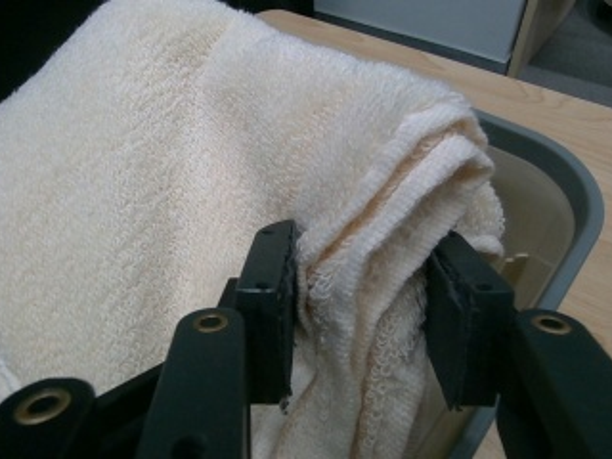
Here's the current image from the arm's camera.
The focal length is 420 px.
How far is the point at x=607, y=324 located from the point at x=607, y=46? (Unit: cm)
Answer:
The direct distance between the point at x=607, y=324 and the point at x=607, y=46 works out to 156.3 cm.
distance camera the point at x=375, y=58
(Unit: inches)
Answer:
The camera sees the point at x=375, y=58 at a depth of 14.4 in.
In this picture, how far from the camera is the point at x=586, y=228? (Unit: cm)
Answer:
The camera is separated from the point at x=586, y=228 by 12.9 cm.
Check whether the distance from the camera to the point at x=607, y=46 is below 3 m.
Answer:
yes
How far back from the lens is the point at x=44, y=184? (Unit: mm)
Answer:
From where the picture was taken, the point at x=44, y=184 is about 126 mm away.
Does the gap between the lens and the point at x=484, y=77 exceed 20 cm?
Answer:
yes
